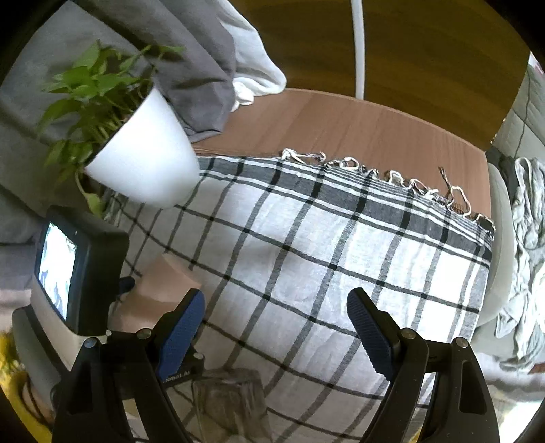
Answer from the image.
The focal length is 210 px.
- which farther pixel <206, 249> or pixel <207, 404>: pixel <206, 249>
- which farther pixel <347, 82> or pixel <124, 145>: pixel <347, 82>
- which farther pixel <116, 271> or pixel <206, 210>: pixel <206, 210>
- depth of pixel <275, 217>: 24.3 cm
- dist pixel <207, 404> to pixel <206, 210>: 23.4 cm
- pixel <124, 145> → pixel <347, 82> length: 34.2 cm
